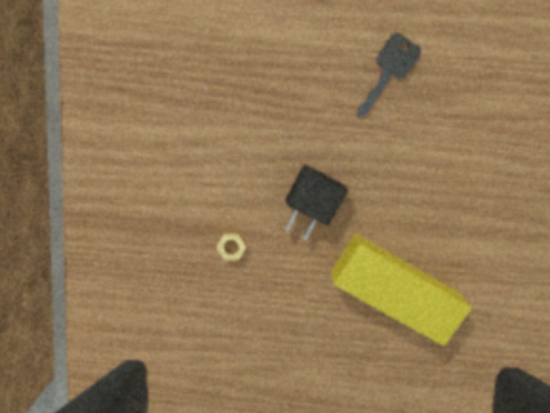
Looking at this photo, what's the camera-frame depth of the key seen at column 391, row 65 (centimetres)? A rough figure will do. 35 centimetres
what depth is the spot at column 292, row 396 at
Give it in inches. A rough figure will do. 16 inches
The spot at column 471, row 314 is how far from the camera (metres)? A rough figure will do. 0.39 metres
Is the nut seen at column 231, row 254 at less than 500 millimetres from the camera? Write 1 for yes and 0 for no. 1
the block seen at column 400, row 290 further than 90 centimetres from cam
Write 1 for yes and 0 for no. 0
